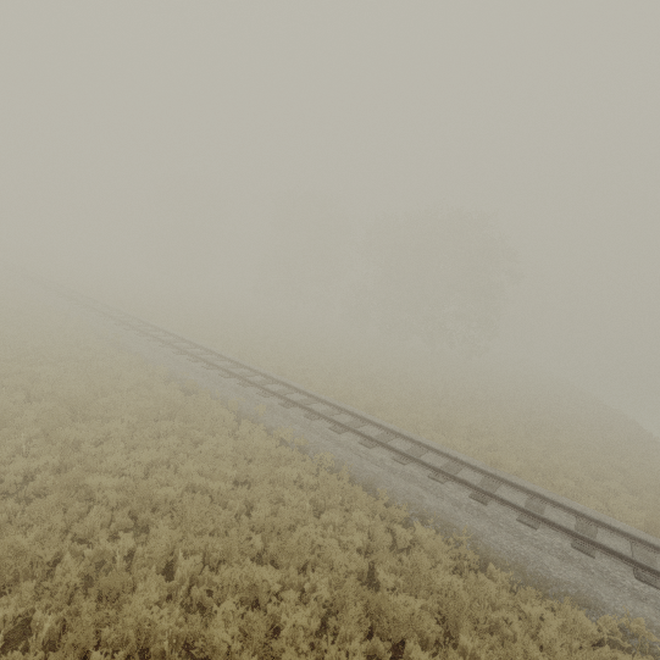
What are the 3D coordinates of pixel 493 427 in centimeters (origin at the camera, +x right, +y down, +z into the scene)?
(783, 471, 1908)

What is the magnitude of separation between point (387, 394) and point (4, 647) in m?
18.2

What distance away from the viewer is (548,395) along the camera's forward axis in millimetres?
34485

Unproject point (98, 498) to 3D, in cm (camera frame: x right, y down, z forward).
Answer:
(-495, 359, 812)

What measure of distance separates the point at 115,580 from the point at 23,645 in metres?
1.19

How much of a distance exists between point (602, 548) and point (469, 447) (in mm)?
7190

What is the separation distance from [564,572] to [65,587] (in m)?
9.68

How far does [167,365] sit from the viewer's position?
56.8ft

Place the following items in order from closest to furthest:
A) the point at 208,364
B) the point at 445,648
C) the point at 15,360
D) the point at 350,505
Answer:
the point at 445,648 < the point at 350,505 < the point at 15,360 < the point at 208,364

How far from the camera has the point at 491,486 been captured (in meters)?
11.9

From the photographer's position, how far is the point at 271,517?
7881 mm

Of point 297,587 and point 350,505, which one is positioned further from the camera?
point 350,505

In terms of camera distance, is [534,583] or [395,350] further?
[395,350]

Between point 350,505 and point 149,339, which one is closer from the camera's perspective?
point 350,505

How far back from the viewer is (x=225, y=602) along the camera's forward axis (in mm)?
5905

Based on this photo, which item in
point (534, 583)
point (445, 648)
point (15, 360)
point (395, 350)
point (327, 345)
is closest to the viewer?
point (445, 648)

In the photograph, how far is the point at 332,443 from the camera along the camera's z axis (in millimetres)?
12859

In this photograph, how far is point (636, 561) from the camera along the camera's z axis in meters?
9.24

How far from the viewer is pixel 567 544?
31.7ft

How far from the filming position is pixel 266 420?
13.6m

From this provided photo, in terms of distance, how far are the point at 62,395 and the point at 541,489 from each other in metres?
16.0
